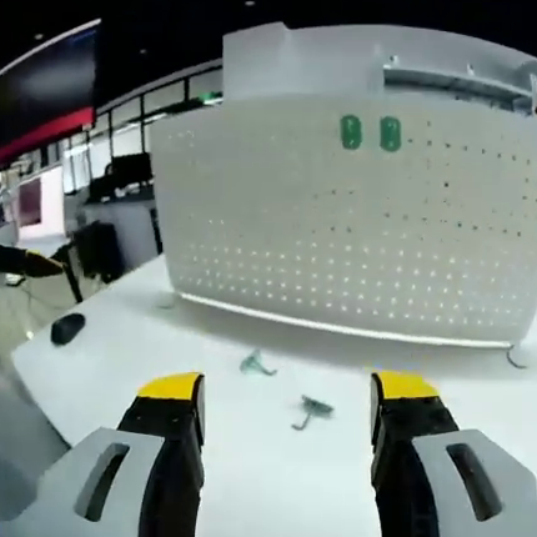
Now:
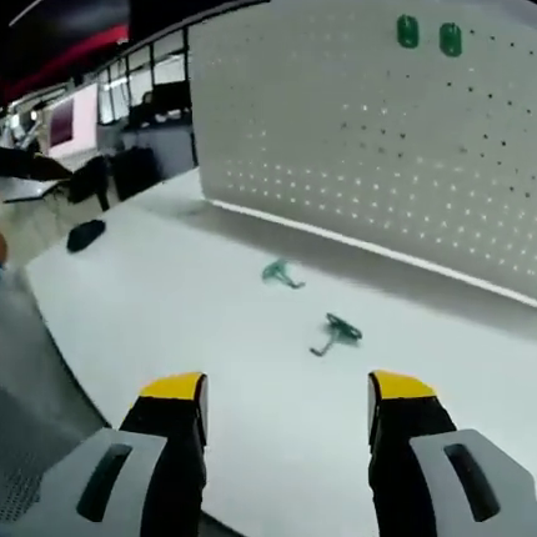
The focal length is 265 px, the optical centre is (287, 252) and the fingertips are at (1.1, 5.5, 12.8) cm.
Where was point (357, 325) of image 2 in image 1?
[328, 401]
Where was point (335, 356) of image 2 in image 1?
[313, 429]
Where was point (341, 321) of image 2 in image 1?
[313, 400]
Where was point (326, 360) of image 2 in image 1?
[305, 433]
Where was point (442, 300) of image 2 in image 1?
[402, 364]
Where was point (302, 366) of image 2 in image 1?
[287, 441]
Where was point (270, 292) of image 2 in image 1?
[247, 381]
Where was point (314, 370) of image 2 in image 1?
[295, 443]
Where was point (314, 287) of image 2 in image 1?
[286, 373]
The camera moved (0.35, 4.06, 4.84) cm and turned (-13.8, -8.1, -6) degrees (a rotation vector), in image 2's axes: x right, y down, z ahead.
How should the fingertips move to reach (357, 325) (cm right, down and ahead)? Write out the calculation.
Same point in image 1: (328, 401)
Lens distortion: too large to triangulate
Estimated depth ≈ 27.3 cm
Right of the camera ≈ 7.6 cm
Down from the camera ≈ 8.0 cm
From the fingertips = (right, down, depth) - fingertips = (7.6, 8.0, 27.3) - (1.1, 5.5, 12.8) = (6.5, 2.5, 14.5) cm
Between the fingers? no
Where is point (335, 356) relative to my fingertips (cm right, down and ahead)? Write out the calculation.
Same point in image 1: (313, 429)
Lens distortion: too large to triangulate
Estimated depth ≈ 24.1 cm
Right of the camera ≈ 4.7 cm
Down from the camera ≈ 10.2 cm
From the fingertips = (right, down, depth) - fingertips = (4.7, 10.2, 24.1) - (1.1, 5.5, 12.8) = (3.6, 4.7, 11.3) cm
Between the fingers? no
